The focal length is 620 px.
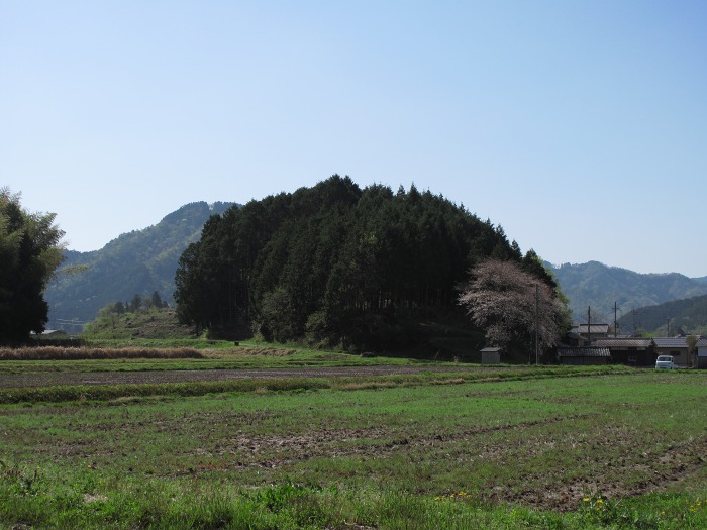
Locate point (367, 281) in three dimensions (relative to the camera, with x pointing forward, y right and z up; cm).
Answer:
(7419, 164, -195)

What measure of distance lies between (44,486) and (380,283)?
218ft

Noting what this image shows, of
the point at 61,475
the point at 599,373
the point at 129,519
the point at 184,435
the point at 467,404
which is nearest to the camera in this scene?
the point at 129,519

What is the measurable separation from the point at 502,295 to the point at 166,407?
5706 centimetres

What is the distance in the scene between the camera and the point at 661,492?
476 inches

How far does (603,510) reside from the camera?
9.16 metres

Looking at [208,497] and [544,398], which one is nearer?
[208,497]

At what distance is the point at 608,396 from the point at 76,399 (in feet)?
85.0

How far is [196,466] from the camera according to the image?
13102 millimetres

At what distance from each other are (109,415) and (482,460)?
14.0 meters

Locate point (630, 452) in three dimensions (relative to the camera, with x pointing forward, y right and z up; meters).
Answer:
(15.66, 7.05, -4.78)

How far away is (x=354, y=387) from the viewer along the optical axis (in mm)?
35375

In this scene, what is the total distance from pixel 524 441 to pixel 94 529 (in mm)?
12792

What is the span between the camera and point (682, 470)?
14.1 m

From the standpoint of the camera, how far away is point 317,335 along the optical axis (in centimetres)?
7719

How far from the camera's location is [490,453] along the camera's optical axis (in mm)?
15211

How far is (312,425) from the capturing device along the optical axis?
1994 cm

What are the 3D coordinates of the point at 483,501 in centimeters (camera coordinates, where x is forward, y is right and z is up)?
(1038, 219, -398)

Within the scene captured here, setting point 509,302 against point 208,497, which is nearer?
point 208,497

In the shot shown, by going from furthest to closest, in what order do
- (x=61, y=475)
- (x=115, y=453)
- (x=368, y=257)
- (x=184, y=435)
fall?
1. (x=368, y=257)
2. (x=184, y=435)
3. (x=115, y=453)
4. (x=61, y=475)

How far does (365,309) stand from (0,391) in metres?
54.7

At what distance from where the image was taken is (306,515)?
7.85 metres

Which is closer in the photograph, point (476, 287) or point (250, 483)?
point (250, 483)
